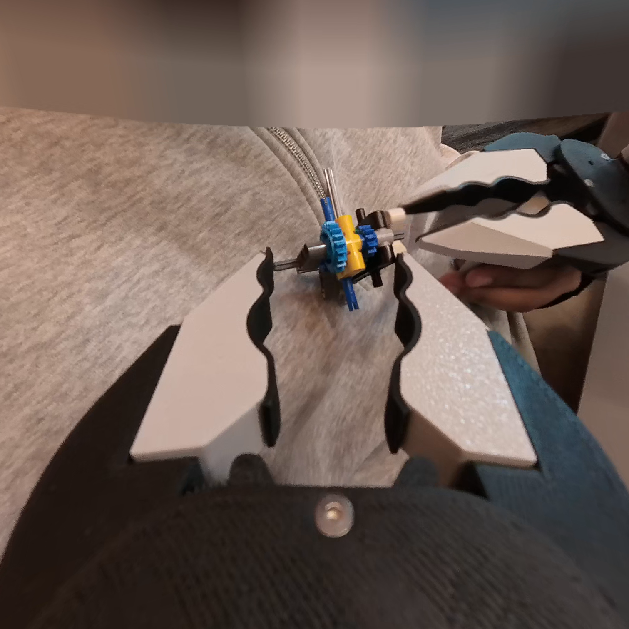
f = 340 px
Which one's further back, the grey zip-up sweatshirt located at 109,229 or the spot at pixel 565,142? The spot at pixel 565,142 sits farther back.
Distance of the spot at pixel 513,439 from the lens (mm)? I'd estimate 65 millimetres.
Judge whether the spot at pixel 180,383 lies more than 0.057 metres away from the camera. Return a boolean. true
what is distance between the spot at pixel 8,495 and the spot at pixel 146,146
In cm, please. Just about 12.3 centimetres.
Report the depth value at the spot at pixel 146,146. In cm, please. Somewhere near 13.2 centimetres.
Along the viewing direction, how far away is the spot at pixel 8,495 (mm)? Roughly 110 millimetres from the viewpoint.
